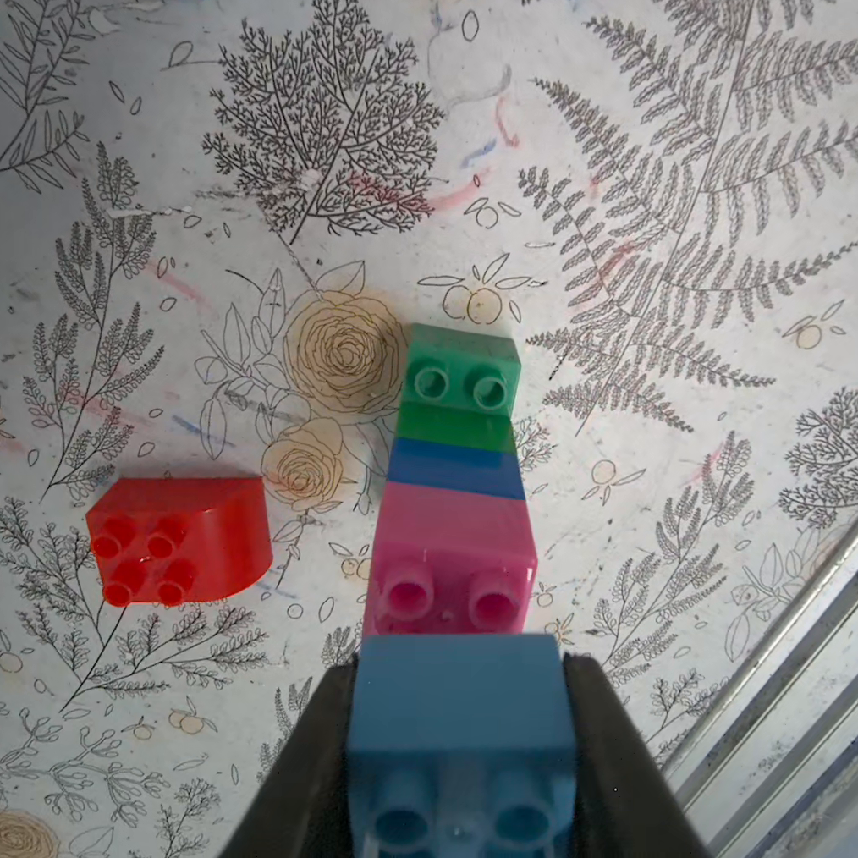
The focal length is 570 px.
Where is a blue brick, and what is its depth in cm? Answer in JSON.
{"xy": [463, 750], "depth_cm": 7.5}
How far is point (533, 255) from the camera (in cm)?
16.6
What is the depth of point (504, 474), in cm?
13.4
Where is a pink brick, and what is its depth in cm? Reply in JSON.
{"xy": [457, 560], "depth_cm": 10.6}
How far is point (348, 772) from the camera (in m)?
0.07
